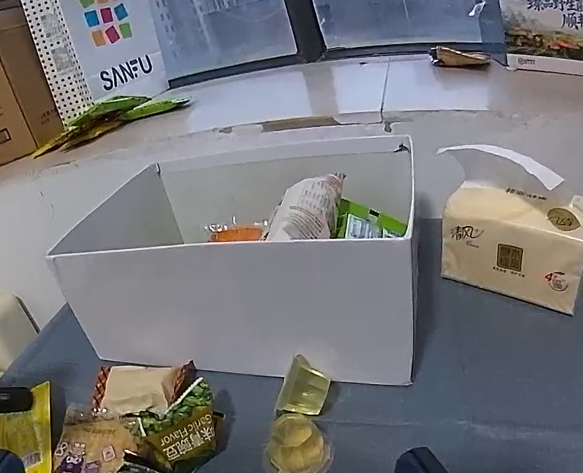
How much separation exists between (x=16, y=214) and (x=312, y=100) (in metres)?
0.54

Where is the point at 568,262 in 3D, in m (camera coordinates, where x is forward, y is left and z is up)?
(0.312, -0.227, -0.008)

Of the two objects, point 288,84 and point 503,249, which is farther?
point 288,84

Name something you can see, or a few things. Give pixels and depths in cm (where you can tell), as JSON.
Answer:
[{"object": "tissue pack", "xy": [517, 245], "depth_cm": 33.8}, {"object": "blue-grey table", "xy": [503, 404], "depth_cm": 27.1}, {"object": "green pea bag", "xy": [181, 433], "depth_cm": 25.7}, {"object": "SANFU bag", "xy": [98, 22], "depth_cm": 83.2}, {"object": "printed carton", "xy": [575, 36]}, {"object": "white box", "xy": [257, 296], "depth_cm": 29.2}]

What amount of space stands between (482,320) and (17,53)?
2.990ft

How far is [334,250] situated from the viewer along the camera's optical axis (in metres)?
0.26

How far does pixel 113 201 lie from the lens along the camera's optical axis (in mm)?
423

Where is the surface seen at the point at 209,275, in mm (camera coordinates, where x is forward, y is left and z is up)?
(292, 55, -26)

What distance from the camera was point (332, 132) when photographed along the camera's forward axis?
0.50 metres

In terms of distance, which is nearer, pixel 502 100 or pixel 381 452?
pixel 381 452

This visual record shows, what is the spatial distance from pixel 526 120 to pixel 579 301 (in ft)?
0.65

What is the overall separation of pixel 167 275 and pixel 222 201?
0.684 ft

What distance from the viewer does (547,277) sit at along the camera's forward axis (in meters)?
0.33

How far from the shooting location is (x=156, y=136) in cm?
58.0

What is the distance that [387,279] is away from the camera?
26.1cm

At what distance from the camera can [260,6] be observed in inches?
38.33

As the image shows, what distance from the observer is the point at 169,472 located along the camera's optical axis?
0.812 ft

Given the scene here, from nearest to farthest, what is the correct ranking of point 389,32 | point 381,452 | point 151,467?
point 151,467 < point 381,452 < point 389,32
